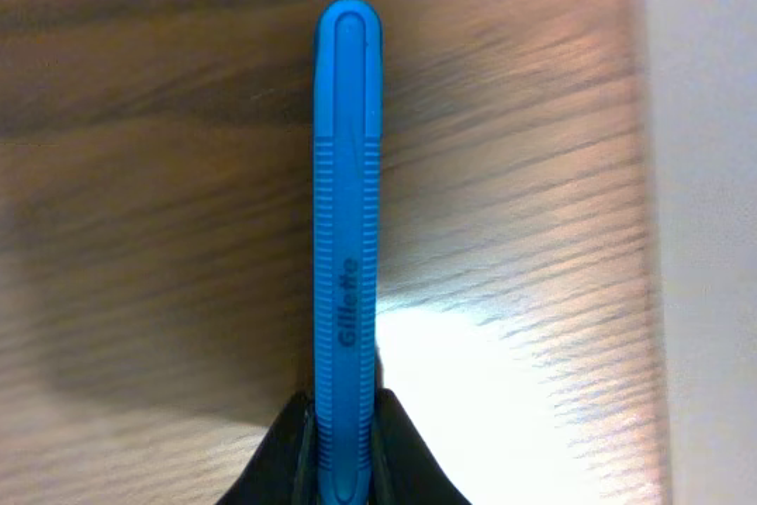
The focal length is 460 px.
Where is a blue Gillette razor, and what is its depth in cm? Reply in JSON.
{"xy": [349, 31], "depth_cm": 6.8}
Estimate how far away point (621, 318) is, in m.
0.095
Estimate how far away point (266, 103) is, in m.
0.077
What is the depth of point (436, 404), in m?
0.098
